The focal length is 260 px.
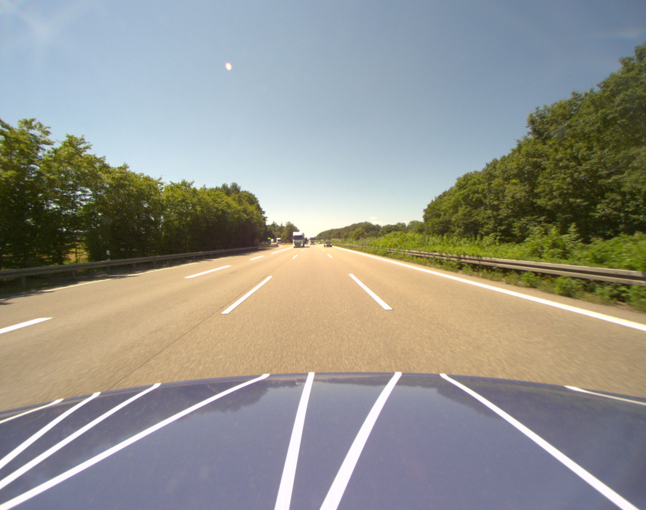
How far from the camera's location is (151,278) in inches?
501

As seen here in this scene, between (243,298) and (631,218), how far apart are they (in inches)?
1432

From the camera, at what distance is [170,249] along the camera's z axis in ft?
77.6

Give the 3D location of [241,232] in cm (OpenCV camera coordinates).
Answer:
(-1484, -412, 4553)

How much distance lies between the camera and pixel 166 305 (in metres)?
6.87

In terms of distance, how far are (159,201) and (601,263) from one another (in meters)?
24.7

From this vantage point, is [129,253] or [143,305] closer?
[143,305]

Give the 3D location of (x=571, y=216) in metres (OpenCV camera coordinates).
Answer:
(28.90, -4.54, 31.29)

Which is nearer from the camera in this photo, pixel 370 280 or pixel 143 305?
pixel 143 305

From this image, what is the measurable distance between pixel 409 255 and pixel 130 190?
19.7 metres

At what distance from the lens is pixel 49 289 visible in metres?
9.71

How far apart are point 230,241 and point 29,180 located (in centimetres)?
3083

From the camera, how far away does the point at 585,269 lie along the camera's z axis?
704 cm

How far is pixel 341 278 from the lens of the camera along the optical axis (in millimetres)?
11319

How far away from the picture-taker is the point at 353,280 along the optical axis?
1093 centimetres

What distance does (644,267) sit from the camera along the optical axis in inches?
215

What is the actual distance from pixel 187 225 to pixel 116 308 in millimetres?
23386

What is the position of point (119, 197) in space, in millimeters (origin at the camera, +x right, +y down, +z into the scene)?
(-13966, -3922, 16744)

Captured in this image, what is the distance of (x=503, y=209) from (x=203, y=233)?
47.4 m

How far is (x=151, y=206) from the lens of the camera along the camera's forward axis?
2105cm

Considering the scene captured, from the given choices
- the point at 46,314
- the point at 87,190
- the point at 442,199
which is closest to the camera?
the point at 46,314

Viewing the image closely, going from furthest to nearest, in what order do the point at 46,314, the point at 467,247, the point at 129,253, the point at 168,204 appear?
the point at 168,204 → the point at 129,253 → the point at 467,247 → the point at 46,314

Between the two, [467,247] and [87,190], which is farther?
[87,190]
